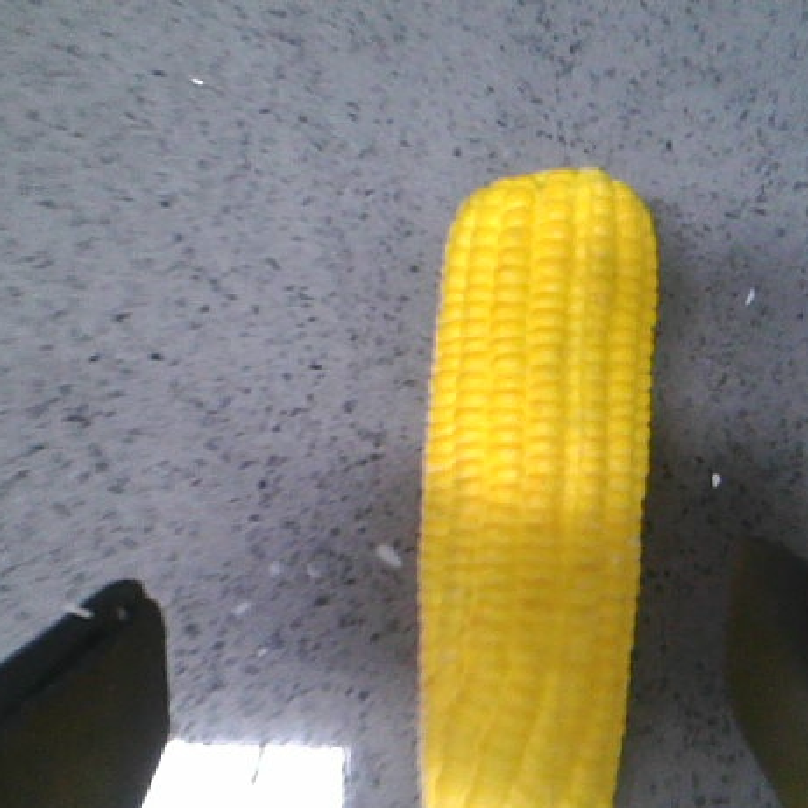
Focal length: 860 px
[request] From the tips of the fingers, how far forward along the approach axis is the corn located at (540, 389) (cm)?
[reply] About 7.7 cm.
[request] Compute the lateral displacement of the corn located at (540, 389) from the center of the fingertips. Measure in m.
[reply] 0.019 m right.
